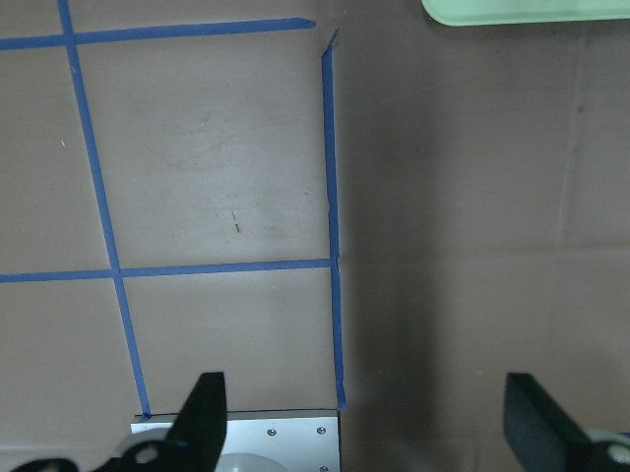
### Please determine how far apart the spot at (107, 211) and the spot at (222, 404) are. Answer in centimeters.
My estimate is 40.8 centimeters.

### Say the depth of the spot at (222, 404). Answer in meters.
0.138 meters, roughly.

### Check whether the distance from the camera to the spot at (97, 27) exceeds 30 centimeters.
yes

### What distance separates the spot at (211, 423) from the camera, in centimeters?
The depth is 12.3 centimeters.

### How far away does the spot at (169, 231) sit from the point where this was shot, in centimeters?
Approximately 49.4 centimeters.

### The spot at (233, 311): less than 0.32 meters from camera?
no

